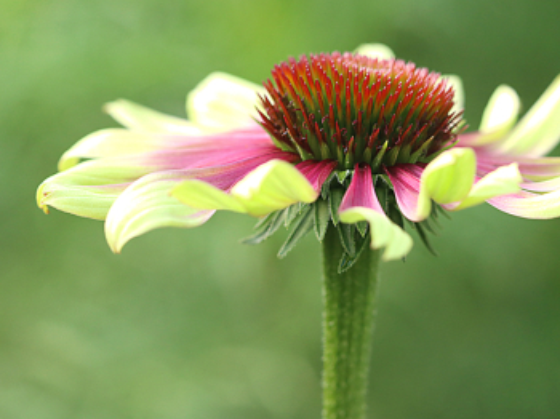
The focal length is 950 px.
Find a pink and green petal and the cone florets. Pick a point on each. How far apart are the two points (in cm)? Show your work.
Pink and green petal: at (258, 189), depth ≈ 11.5 cm
Cone florets: at (359, 111), depth ≈ 14.0 cm
Gap in the image plane ≈ 1.7 cm
Depth gap = 14.0 - 11.5 = 2.5 cm
Straight-line distance = √(gap in the image plane² + depth gap²) = √(1.7² + 2.5²) = 3.0 cm
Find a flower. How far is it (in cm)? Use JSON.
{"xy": [335, 155], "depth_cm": 14.0}
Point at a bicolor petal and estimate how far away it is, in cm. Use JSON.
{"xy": [556, 199], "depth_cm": 12.9}
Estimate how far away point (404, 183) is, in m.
0.14
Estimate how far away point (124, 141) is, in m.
0.16
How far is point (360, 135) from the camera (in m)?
0.14
